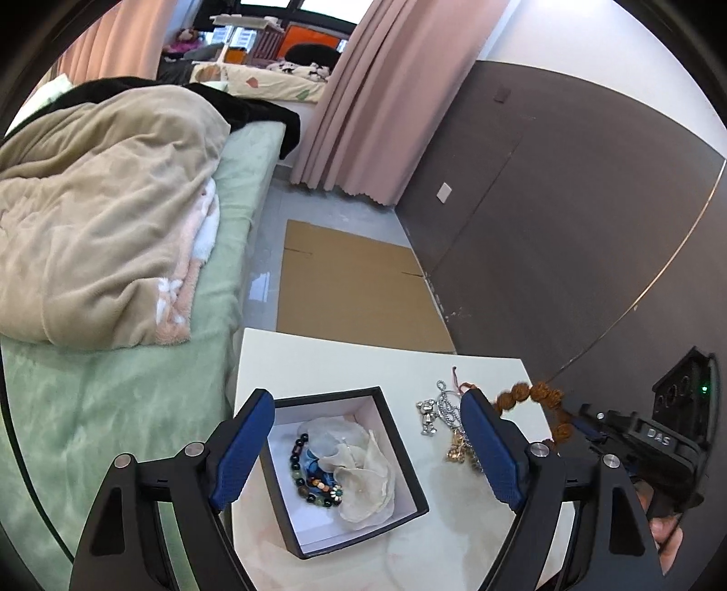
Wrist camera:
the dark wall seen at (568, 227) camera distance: 66 cm
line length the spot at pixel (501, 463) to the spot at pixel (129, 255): 35 cm
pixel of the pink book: Pink book not found
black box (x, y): (407, 459)
